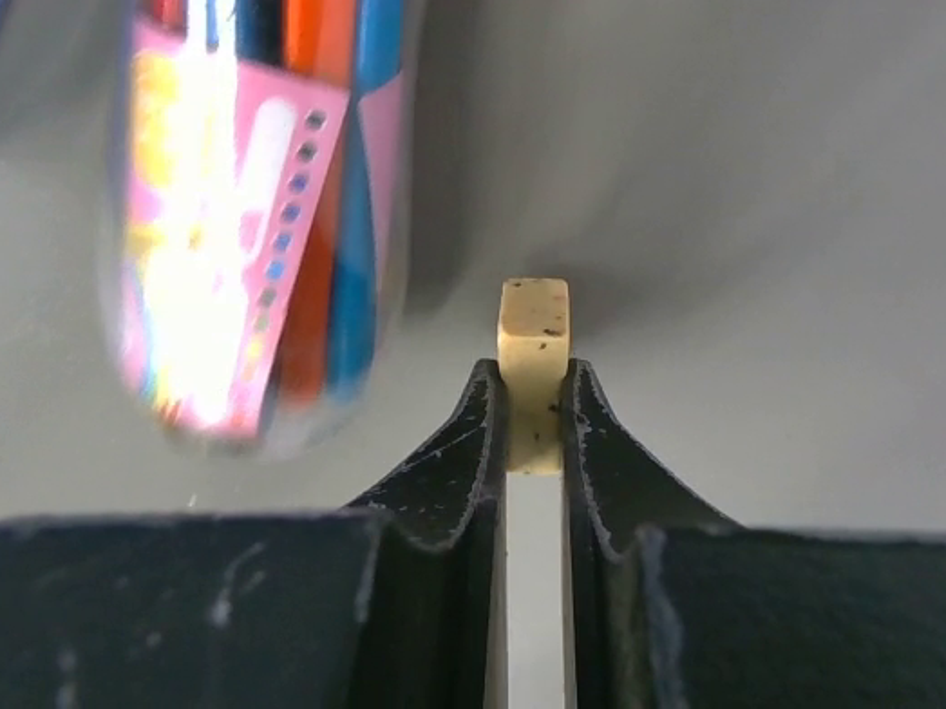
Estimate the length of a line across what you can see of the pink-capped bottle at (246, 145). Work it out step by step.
Physical span: about 4.3 cm
Endpoints: (113, 141), (409, 150)
Span in pixels = sqrt((409 - 113)^2 + (150 - 141)^2) = 296 px
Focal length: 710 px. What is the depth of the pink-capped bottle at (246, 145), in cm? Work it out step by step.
Depth = focal length * physical span / span in pixels = 710 * 4.3 / 296 = 10.3 cm
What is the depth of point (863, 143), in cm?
13.5
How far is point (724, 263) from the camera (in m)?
0.15
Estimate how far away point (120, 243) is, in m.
0.11
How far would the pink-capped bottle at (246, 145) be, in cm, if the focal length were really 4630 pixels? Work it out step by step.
Depth = focal length * physical span / span in pixels = 4630 * 4.3 / 296 = 67.3 cm
